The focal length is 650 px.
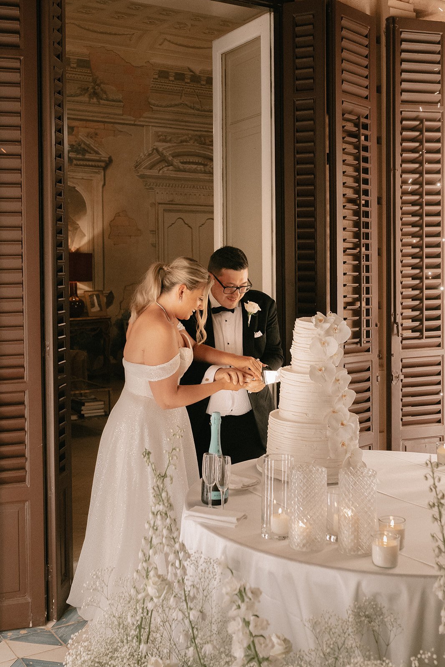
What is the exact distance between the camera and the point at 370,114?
373 centimetres

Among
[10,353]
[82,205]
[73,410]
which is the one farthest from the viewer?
[82,205]

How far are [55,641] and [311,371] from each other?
1.81 m

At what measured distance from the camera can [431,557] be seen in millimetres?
1674

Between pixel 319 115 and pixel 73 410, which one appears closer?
pixel 319 115

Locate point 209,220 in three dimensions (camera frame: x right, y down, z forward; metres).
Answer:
(-0.21, -1.78, 10.31)

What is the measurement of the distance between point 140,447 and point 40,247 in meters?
1.03

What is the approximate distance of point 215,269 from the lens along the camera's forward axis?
3.12 meters

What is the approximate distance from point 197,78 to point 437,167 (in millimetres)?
6540

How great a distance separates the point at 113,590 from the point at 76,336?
7.00 meters

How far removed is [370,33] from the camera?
3719 millimetres

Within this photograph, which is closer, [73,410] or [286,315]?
[286,315]

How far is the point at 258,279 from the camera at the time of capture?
388 centimetres

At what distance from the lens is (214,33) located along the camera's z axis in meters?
8.38

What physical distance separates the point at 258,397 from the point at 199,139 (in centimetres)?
755

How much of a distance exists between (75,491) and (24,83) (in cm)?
325

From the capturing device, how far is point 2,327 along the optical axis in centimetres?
296

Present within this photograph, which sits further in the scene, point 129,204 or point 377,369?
point 129,204

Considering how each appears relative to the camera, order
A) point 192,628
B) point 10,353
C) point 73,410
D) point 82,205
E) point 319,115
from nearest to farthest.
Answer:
point 192,628 → point 10,353 → point 319,115 → point 73,410 → point 82,205

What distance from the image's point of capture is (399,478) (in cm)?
233

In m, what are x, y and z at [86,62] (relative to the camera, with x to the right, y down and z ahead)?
(-1.82, -3.63, 8.77)

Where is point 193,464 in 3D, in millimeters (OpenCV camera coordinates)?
(-133, 602, 3016)

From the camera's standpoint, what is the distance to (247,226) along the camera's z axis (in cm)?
392
